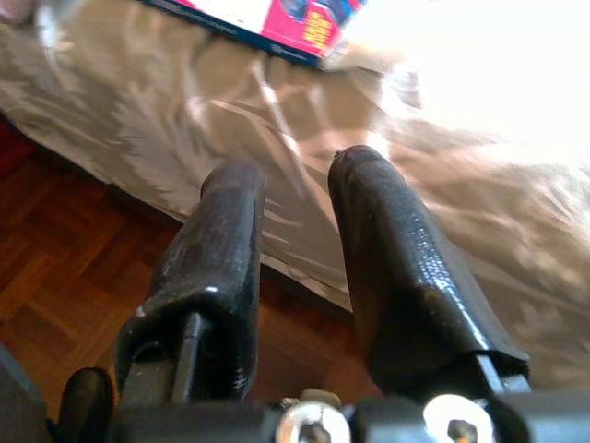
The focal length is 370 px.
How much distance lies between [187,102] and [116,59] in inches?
2.83

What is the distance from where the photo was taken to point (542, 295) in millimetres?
217

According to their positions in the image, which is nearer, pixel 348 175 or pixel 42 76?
pixel 348 175

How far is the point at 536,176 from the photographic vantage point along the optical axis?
0.676 feet

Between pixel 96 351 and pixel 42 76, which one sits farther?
pixel 96 351

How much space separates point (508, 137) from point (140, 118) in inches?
10.33

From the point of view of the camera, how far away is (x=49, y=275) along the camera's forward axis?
0.673 meters

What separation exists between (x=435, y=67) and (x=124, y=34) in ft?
0.737

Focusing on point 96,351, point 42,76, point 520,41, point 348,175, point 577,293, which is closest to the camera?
point 348,175

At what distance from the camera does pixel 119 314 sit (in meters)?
0.621

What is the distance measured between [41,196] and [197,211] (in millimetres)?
860

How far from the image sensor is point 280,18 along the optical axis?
0.243 meters

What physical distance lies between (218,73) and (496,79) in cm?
18.2

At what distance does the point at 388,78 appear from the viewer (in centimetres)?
23.4

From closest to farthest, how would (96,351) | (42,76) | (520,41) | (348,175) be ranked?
(348,175) < (520,41) < (42,76) < (96,351)

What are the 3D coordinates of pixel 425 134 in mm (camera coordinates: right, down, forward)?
(82, -50, 223)

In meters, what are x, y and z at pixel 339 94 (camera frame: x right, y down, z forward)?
(0.031, -0.077, 0.233)

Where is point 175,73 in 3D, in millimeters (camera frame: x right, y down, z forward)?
(-82, -102, 264)

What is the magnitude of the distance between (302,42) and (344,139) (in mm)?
67

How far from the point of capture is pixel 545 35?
9.57 inches

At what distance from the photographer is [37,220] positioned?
0.746 meters

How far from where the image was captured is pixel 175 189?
0.380m
